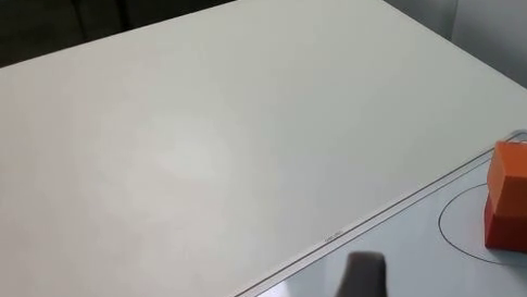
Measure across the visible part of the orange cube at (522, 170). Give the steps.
True size ≈ 6.7 cm
Edge pixels: (521, 216), (524, 144)
Size in pixels = √((524 - 521)² + (216 - 144)²) = 72 px
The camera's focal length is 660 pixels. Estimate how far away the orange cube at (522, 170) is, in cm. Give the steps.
Distance from the camera = focal length × true size / size in pixels = 660 × 6.7 / 72 = 61.4 cm
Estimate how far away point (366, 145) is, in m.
0.777
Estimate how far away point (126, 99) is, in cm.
81.9
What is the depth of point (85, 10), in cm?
256.8
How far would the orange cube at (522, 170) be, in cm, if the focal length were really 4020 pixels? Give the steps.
Distance from the camera = focal length × true size / size in pixels = 4020 × 6.7 / 72 = 374.1 cm
